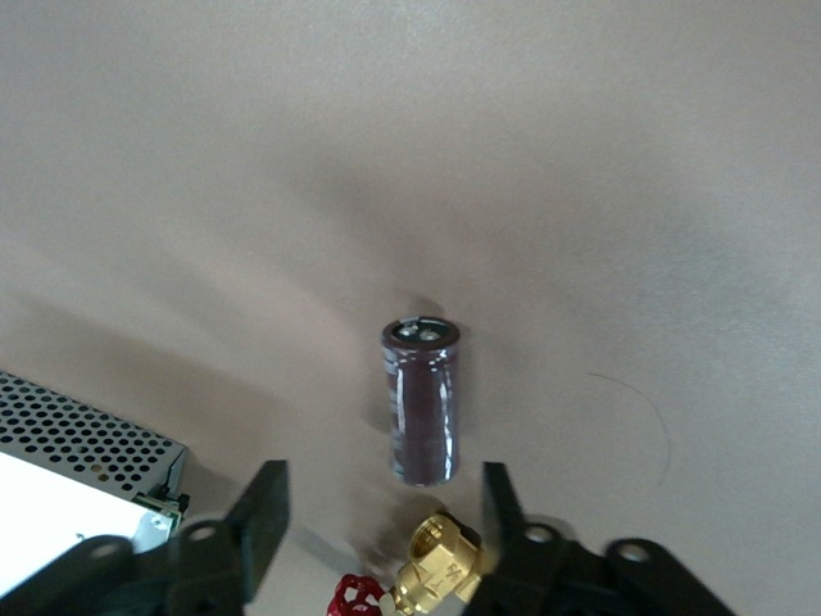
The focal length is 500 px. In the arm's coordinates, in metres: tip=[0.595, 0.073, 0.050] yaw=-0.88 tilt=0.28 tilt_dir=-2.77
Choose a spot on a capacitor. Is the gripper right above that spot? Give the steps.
Capacitor: at (422, 402)
Going straight down, the gripper lands at: (394, 448)
Error right in the image ≈ 0.012 m
Error up in the image ≈ 0.020 m
Image right, in the arm's axes = (cos(yaw), sin(yaw)) = (cos(-0.88), sin(-0.88)) = (0.637, -0.771)
Image up, in the arm's axes = (-sin(yaw), cos(yaw)) = (0.771, 0.637)
Move = error right * image right + error up * image up = 0.012 * (0.637, -0.771) + 0.020 * (0.771, 0.637) = (0.023, 0.003) m
Target = tip + move = (0.595, 0.073) + (0.023, 0.003) = (0.618, 0.076) m
Length of the move = sqrt(0.023^2 + 0.003^2) = 0.023 m
Lined up (within 0.02 m)? 0.023 >= 0.02, so no
